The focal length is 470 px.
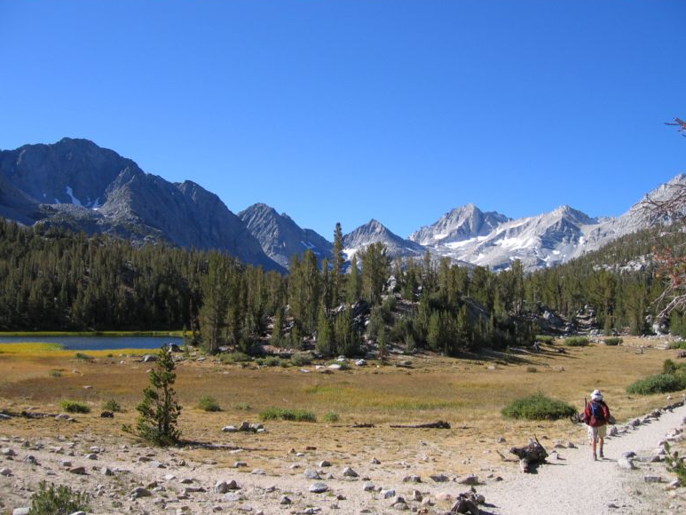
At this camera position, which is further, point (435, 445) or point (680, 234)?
point (435, 445)

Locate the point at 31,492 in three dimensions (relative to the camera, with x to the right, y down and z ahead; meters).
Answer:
(-6.99, 5.27, 10.48)

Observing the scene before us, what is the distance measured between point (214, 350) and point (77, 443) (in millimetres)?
59482

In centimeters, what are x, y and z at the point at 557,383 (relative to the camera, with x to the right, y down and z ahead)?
(2184, 1282, 4806)

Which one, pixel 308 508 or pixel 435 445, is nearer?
pixel 308 508

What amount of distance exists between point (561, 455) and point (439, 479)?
17.7 feet

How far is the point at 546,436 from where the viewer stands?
2070 cm

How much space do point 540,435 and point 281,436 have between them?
11646mm

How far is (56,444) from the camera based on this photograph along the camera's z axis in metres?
16.0

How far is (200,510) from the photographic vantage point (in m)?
10.2

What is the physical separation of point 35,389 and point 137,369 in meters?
18.2

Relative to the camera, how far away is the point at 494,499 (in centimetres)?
1132

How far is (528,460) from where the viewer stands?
1469cm

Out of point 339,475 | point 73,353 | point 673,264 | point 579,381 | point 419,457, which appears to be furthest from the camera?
point 73,353

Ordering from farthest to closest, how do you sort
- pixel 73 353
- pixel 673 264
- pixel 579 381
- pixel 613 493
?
pixel 73 353 → pixel 579 381 → pixel 613 493 → pixel 673 264

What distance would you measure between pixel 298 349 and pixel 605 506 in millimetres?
70202

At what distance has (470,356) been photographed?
3122 inches

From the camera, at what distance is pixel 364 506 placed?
34.9 ft

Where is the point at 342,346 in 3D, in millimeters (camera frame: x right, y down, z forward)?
(-159, 13942, 73241)

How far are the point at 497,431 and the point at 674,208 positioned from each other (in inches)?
643

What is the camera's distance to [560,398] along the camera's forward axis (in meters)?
36.6

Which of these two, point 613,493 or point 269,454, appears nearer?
point 613,493

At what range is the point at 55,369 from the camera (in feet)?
162
